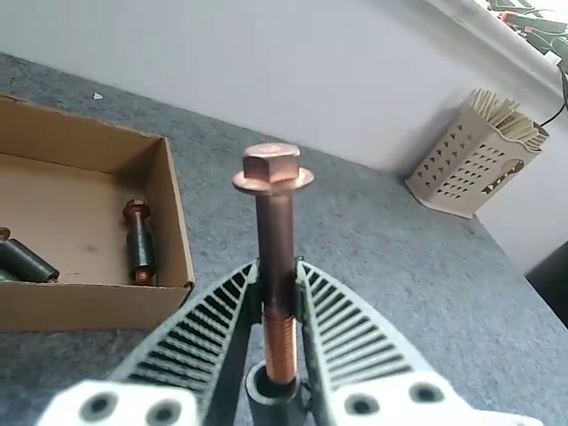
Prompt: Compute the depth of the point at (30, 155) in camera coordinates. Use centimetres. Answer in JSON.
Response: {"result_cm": 30.5}

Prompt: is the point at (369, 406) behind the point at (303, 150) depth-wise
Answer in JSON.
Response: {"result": false}

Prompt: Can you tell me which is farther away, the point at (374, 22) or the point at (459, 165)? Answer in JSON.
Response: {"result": "point at (459, 165)"}

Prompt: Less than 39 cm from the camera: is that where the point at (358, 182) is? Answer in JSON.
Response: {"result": false}

